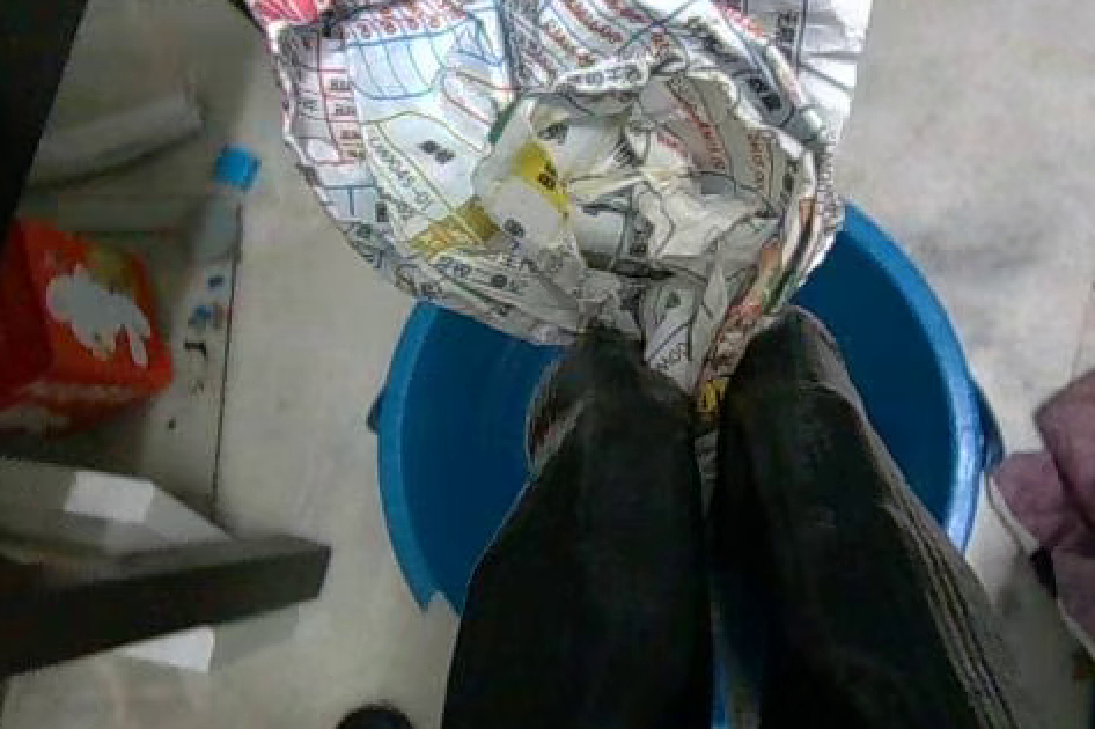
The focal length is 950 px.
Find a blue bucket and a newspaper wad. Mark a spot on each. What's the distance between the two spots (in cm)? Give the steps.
Blue bucket: pixel (945, 454), depth ≈ 40.8 cm
Newspaper wad: pixel (563, 52), depth ≈ 9.0 cm
Difference in the image plane ≈ 17.5 cm
Depth difference = 40.8 − 9.0 = 31.8 cm
Total distance = √(difference in the image plane² + depth difference²) = √(17.5² + 31.8²) = 36.3 cm
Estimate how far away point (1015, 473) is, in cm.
61.5
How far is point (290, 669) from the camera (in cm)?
67.4
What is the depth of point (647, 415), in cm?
7.1
